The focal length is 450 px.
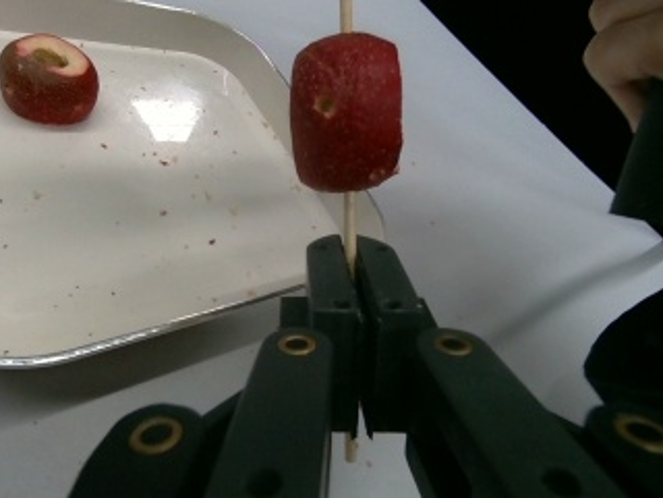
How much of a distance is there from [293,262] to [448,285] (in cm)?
8.1

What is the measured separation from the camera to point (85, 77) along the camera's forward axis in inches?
5.53

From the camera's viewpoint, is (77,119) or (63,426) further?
(77,119)

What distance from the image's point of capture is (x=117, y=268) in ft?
0.408

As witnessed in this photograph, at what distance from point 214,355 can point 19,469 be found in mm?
52

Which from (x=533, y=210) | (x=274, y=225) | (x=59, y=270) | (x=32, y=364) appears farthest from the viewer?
(x=533, y=210)

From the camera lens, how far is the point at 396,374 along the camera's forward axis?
7.4 centimetres

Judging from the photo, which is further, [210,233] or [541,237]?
[541,237]

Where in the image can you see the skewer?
[349, 223]

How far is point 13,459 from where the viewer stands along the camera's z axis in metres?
0.089

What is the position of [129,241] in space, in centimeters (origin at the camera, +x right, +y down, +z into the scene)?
(-6.2, -0.2, 13.2)

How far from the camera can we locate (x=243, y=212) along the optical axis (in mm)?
164

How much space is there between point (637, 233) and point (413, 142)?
233 mm

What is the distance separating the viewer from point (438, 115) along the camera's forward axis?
0.332 m

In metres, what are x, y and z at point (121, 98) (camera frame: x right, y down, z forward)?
(-0.082, -0.058, 0.167)

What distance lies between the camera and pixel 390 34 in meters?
0.400

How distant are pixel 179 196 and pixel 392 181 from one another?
0.122 metres

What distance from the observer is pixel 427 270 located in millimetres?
205
